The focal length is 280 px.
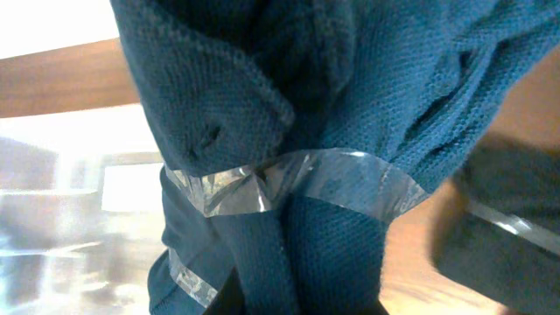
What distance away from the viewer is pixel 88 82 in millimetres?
538

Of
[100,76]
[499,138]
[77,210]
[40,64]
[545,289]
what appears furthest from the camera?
[40,64]

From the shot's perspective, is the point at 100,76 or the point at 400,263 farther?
the point at 100,76

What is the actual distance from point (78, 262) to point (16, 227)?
6.60 inches

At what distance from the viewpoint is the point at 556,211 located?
0.871 ft

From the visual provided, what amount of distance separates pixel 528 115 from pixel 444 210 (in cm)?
14.1

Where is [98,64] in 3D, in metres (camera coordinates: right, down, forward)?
(-0.343, -0.177, 0.540)

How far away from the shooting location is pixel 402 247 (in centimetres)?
32.8

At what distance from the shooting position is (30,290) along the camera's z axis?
0.448 metres

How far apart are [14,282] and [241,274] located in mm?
570

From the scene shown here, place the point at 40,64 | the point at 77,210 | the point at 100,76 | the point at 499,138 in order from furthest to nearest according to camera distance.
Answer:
the point at 40,64 > the point at 100,76 > the point at 77,210 > the point at 499,138

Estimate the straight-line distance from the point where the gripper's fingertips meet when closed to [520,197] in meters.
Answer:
0.299

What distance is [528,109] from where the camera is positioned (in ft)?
1.042

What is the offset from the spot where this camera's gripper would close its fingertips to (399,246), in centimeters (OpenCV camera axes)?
(14.2, 7.0, 23.4)

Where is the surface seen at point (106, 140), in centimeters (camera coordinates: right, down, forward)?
(-29.6, -2.8, 48.8)

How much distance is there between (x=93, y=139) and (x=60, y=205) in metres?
0.126

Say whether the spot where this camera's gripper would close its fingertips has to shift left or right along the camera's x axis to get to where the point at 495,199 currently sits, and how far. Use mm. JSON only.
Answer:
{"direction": "right", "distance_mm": 219}

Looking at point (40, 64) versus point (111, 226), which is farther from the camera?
point (40, 64)

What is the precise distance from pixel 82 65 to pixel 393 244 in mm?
631

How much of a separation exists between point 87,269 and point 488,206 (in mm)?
555

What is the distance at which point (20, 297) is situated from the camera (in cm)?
43.4

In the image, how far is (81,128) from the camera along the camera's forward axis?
1.686 feet

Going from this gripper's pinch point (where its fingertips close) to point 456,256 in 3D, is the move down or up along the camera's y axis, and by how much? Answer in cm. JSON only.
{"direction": "down", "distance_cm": 6.9}

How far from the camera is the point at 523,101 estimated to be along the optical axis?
0.321 metres

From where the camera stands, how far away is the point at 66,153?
1.678 ft

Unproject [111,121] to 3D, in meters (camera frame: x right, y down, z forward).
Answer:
(-0.292, -0.062, 0.496)

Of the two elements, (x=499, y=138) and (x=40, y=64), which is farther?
(x=40, y=64)
